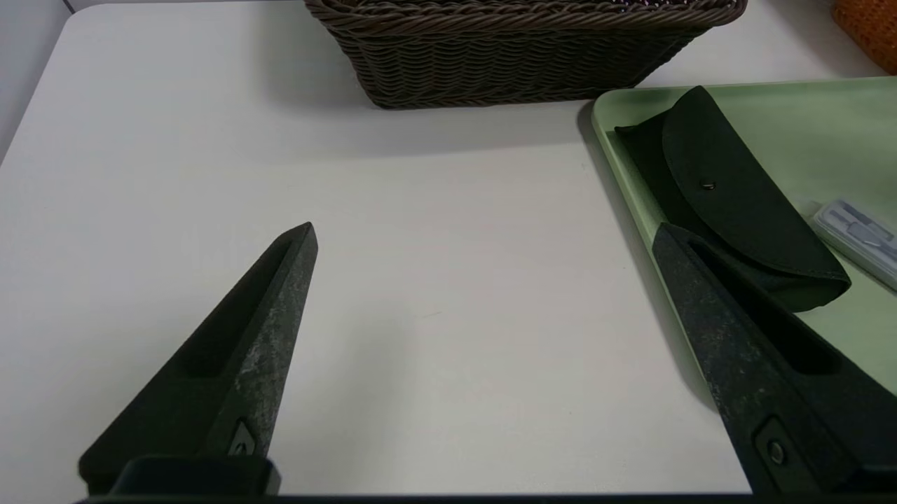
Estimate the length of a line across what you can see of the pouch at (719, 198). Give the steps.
Physical size ≈ 16.2 cm
Edges: (656, 116), (805, 310)
Size in the image = √((805 − 656)² + (310 − 116)²) = 245 px
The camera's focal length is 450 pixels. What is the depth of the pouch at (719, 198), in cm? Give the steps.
Depth = focal length × physical size / size in the image = 450 × 16.2 / 245 = 29.8 cm
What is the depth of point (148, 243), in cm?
28.5
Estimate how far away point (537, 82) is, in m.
0.349
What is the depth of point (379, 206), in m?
0.309
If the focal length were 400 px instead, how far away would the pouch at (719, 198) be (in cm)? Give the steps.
Depth = focal length × physical size / size in the image = 400 × 16.2 / 245 = 26.4 cm
